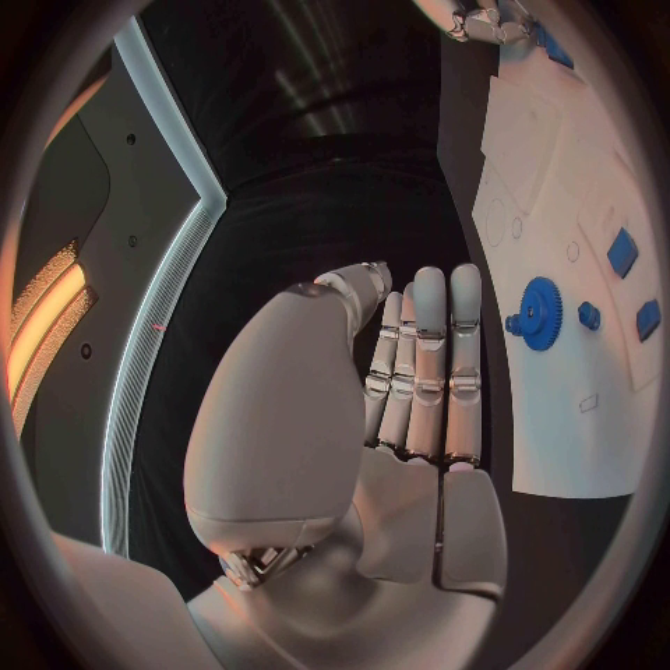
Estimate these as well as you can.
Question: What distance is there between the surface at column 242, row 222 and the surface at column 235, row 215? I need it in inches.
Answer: 7.4 in

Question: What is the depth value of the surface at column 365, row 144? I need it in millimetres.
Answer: 1004 mm

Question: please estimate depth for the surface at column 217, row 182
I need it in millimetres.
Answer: 1257 mm

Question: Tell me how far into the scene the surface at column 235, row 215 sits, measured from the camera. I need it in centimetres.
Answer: 127.0 cm

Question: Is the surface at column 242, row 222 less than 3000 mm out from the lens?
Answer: Yep

